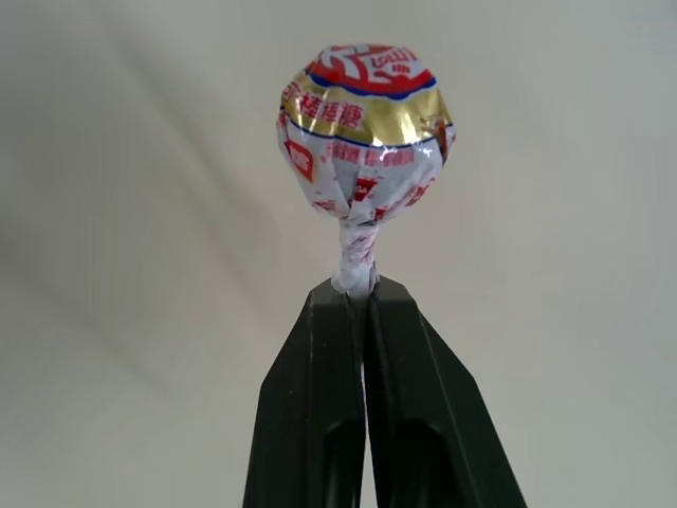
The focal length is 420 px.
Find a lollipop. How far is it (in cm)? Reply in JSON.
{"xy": [365, 133], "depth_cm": 7.1}
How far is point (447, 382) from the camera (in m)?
0.065
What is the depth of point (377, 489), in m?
0.070
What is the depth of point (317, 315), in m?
0.078
